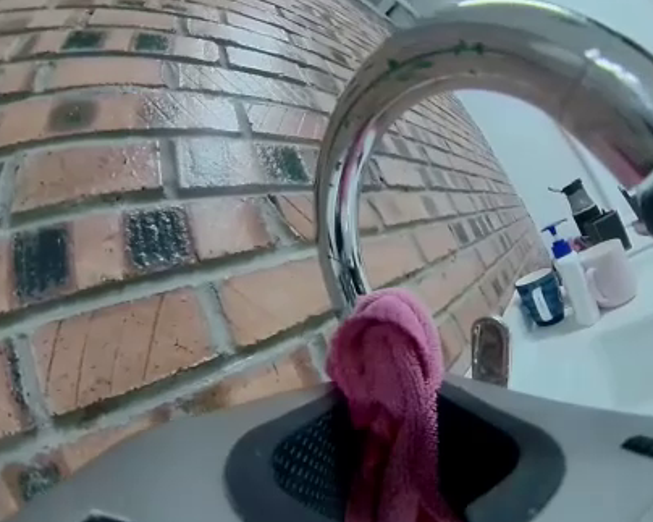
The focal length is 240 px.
| the surface at (534, 267) range from camera | 0.66 m |
| depth order the surface at (214, 388) vs the cloth located at (387, 399) - farther | The surface at (214, 388) |
| the surface at (472, 147) distance from lens | 0.77 m |
